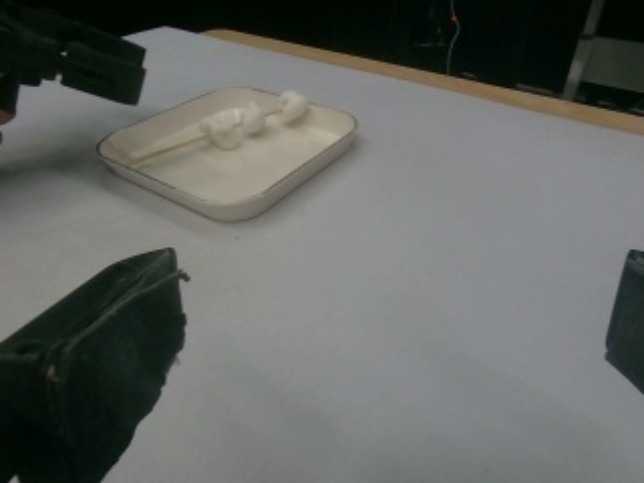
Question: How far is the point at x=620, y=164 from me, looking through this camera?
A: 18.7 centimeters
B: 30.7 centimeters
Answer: B

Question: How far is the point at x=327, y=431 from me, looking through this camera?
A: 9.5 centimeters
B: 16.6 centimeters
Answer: B

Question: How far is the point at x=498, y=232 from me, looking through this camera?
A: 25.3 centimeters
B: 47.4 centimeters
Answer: A

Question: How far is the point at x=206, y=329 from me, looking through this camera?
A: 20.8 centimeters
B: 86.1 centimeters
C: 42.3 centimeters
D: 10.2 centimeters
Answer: A

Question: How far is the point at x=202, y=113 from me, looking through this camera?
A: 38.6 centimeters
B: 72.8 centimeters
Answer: A

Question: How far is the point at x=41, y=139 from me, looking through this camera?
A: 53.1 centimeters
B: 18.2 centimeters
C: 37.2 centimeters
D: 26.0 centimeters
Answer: C

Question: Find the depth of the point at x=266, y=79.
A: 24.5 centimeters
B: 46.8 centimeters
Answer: B

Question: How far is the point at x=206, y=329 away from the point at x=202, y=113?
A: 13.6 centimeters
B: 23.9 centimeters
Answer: B

